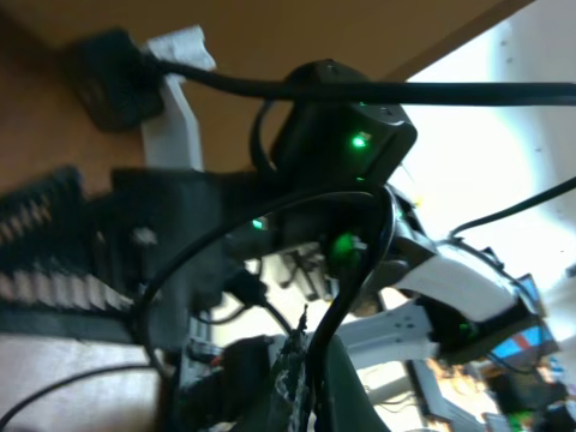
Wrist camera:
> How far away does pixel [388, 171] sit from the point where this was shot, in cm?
22.3 cm.
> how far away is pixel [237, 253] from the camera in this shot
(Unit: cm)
That's 22.0 cm.
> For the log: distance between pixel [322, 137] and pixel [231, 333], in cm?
About 56.8 cm apart.
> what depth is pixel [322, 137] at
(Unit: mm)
I'd estimate 203 mm.
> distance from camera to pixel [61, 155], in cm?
Depth: 61.0 cm.
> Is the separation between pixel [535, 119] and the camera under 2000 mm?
no
